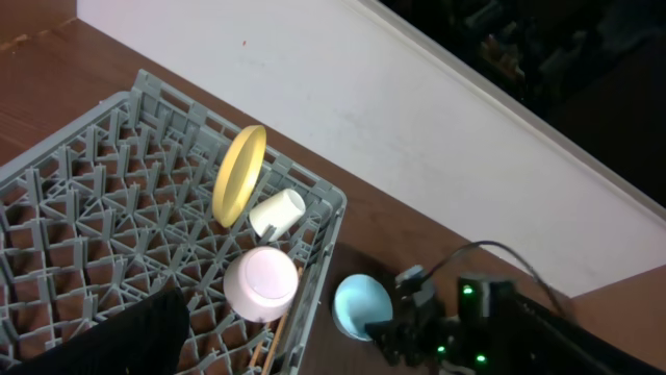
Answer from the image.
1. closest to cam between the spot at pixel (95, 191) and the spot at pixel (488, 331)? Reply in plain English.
It's the spot at pixel (488, 331).
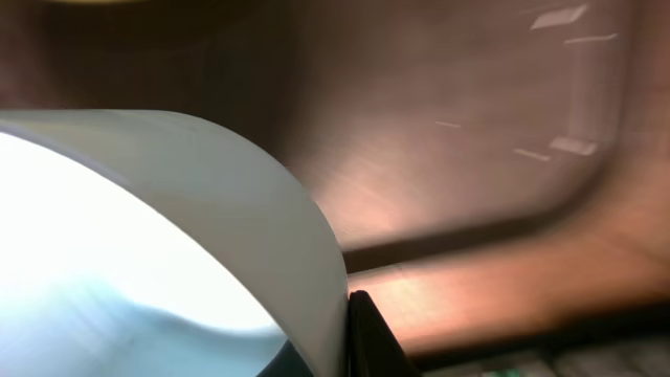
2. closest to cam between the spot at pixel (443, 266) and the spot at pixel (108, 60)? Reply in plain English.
It's the spot at pixel (108, 60).
